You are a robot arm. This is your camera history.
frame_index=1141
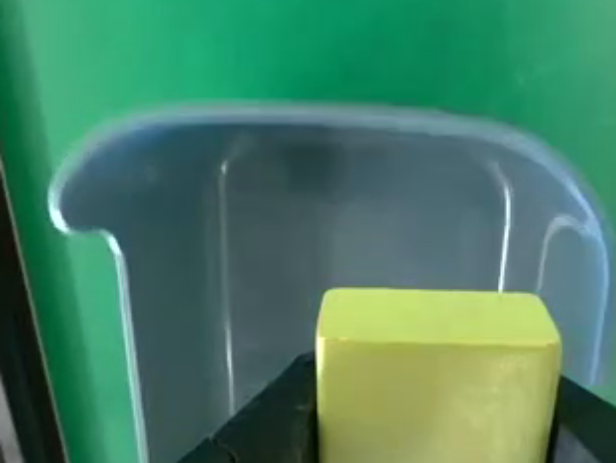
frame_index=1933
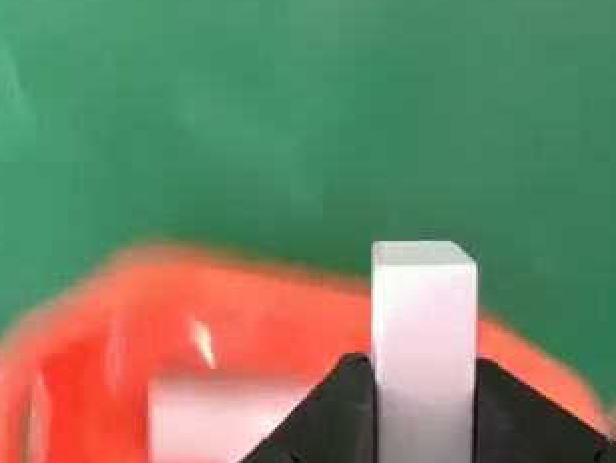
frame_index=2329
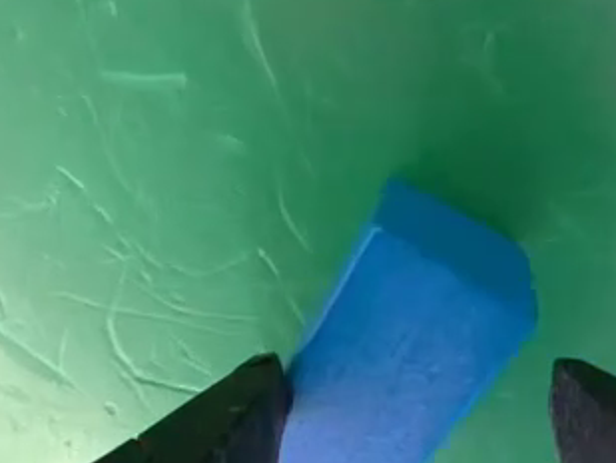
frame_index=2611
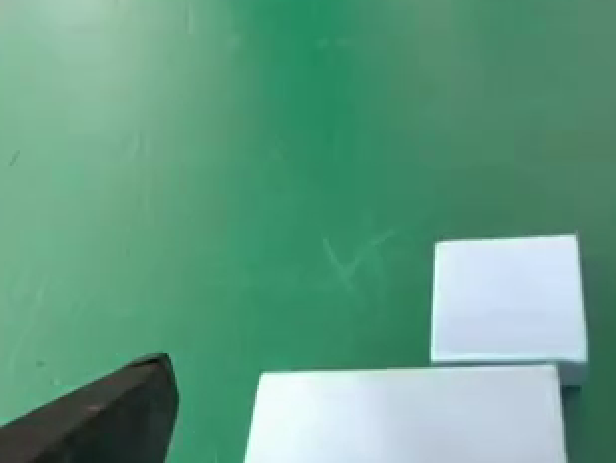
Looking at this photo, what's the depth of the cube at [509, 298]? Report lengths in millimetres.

123mm

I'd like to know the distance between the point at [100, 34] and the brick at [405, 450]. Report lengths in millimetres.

197mm

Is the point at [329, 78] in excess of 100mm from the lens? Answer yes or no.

Yes

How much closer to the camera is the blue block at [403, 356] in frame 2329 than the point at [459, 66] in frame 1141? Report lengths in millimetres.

62mm

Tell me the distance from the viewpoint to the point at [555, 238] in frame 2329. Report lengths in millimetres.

116mm

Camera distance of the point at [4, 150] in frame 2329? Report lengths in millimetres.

134mm

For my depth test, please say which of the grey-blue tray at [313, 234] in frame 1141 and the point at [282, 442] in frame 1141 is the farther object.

The grey-blue tray at [313, 234] in frame 1141

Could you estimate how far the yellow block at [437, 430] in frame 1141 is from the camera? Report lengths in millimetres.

76mm

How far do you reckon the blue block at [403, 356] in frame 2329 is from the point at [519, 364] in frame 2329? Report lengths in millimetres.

40mm

